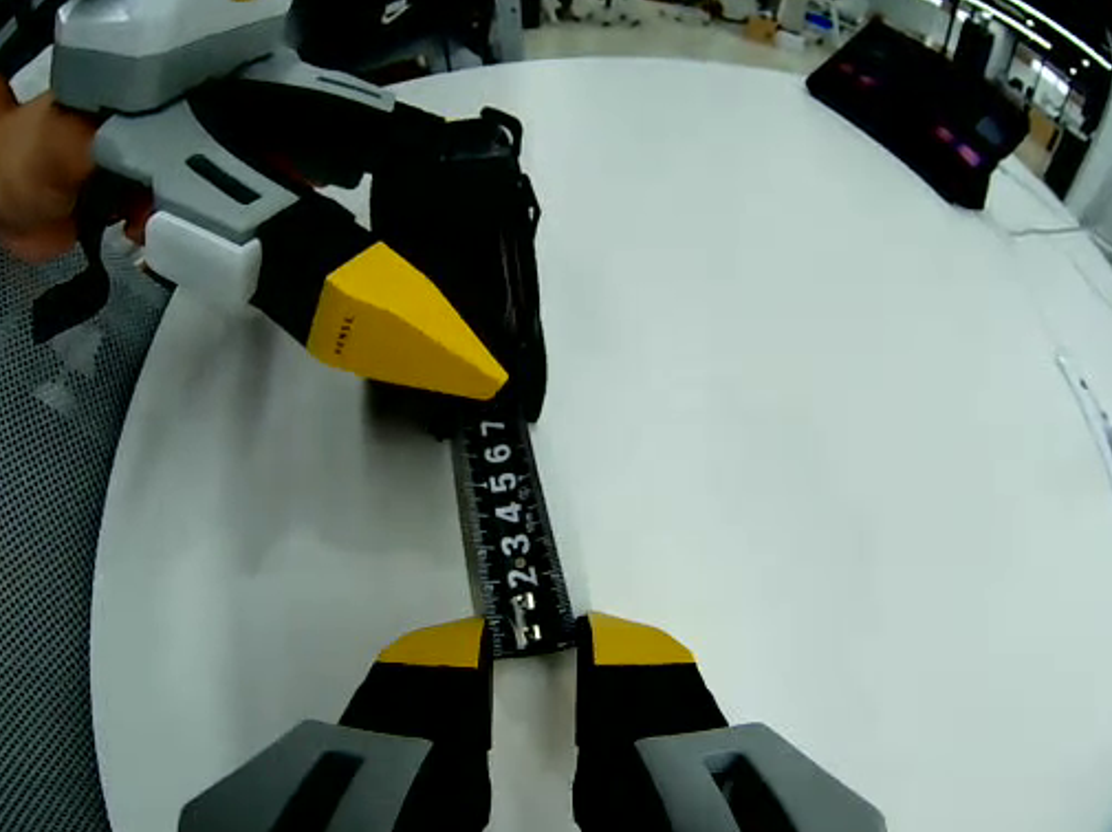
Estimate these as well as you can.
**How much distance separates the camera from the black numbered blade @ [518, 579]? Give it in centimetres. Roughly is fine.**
11

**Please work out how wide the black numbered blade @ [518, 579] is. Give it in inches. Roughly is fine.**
1

